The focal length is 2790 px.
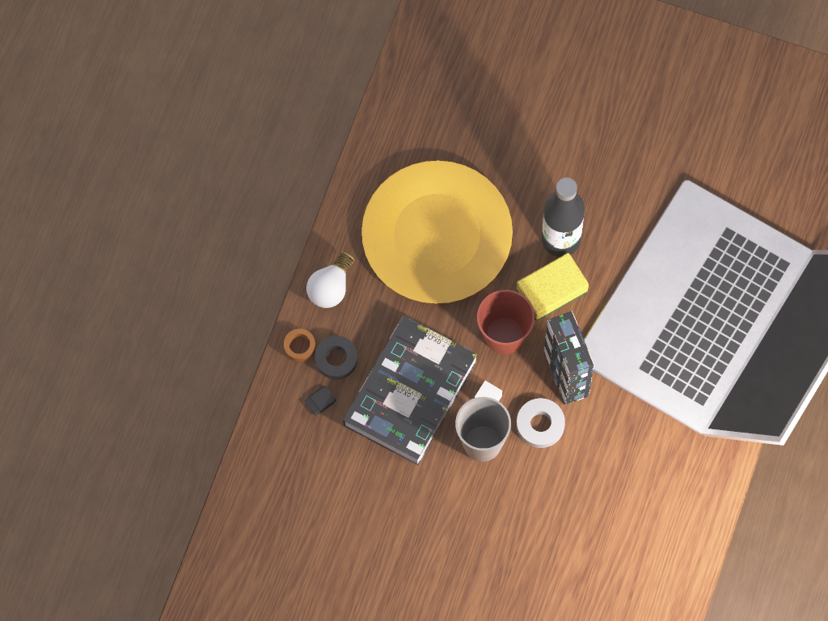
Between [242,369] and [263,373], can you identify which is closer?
[263,373]

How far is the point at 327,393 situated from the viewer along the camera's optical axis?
419.3 centimetres

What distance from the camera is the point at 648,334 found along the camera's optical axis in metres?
4.210

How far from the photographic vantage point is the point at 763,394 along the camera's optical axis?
4.094m

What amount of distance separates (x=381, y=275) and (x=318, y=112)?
2.758ft

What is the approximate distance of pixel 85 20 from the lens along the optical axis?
5.072m

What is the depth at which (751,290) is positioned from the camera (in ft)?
13.867

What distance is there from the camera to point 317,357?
13.778 feet

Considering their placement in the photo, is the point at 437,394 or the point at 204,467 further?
the point at 204,467

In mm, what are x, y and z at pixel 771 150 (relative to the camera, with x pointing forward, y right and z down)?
(4306, 551, -246)

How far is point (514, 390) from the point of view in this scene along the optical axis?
13.778 feet

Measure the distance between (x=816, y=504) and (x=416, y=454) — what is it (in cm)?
95.2

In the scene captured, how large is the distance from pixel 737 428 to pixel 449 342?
450 millimetres

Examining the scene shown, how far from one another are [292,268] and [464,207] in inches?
28.06

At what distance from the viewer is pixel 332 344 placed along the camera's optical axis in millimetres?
4205

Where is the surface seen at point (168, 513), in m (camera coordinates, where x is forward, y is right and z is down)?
(4.800, -0.421, 0.348)
